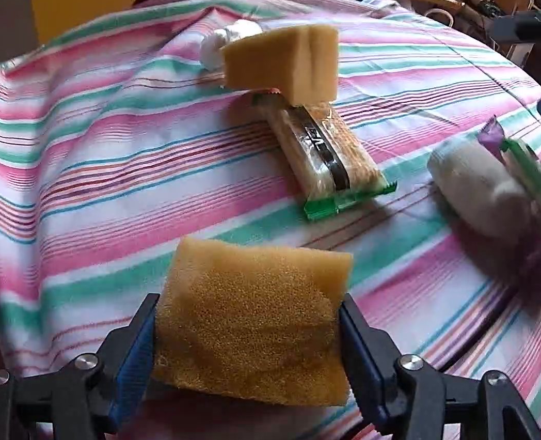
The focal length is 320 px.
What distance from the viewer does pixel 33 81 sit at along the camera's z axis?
24.6cm

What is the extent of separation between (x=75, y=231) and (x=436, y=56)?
0.51m

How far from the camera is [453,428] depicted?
109mm

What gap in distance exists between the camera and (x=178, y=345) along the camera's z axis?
0.324ft

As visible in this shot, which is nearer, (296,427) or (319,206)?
(296,427)

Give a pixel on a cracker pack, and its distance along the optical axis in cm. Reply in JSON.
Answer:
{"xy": [327, 158], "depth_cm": 17.7}

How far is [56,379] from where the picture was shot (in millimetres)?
59

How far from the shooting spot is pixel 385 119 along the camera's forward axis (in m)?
0.26

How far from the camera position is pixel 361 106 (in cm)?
26.2

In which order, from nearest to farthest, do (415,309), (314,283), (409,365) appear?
(409,365), (314,283), (415,309)

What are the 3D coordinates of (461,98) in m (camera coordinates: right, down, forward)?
(0.234, -0.144, 0.314)

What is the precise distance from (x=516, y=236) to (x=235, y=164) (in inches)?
7.56

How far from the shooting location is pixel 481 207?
0.16 m

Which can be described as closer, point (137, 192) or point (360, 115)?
point (137, 192)

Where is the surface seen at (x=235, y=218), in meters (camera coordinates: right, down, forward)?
(-0.019, -0.001, 0.169)

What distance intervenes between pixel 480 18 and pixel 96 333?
6.394 ft

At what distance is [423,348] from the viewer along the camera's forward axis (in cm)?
13.4

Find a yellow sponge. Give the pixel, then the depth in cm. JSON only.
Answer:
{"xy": [255, 319], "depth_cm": 10.3}

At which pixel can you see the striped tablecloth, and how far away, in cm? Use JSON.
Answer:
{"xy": [90, 163], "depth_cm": 17.2}

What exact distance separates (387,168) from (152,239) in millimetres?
162
